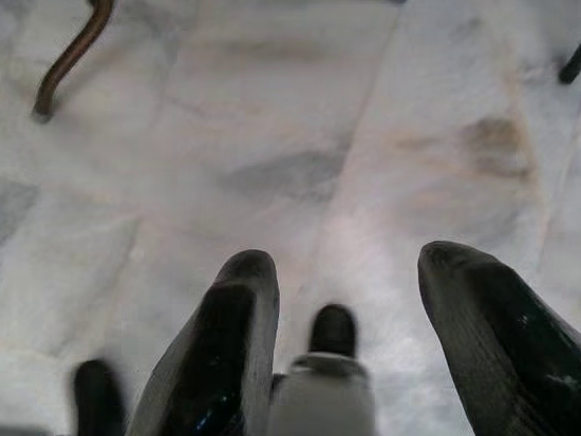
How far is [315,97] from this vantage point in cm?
68.2

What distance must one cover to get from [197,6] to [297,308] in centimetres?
53.0

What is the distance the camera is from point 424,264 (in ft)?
0.331

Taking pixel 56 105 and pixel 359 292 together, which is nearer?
pixel 359 292

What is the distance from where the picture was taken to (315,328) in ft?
2.052

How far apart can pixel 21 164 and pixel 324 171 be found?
494 mm

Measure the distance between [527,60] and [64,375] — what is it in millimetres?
866

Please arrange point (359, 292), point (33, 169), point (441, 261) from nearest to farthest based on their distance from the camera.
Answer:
point (441, 261)
point (359, 292)
point (33, 169)

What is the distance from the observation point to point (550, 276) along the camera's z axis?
0.614 m

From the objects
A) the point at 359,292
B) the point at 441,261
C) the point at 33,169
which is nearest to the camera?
the point at 441,261

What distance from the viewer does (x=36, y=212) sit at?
697 mm

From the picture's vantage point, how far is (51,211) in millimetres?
694

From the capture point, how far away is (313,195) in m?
0.658

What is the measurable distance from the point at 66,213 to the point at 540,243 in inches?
28.88

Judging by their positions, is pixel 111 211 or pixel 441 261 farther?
pixel 111 211

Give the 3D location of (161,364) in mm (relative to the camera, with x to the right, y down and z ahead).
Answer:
(-21, 24, 70)

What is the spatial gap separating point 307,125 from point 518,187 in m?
0.336

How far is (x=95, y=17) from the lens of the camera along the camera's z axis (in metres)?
0.565

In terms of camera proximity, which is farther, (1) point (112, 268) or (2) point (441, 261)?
(1) point (112, 268)

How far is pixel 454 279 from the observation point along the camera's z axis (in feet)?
0.254

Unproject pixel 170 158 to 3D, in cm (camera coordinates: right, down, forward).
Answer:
(-19.0, -9.3, 68.7)

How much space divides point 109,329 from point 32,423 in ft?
0.568

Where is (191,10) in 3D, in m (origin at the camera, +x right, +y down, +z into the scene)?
(-0.167, -0.352, 0.728)
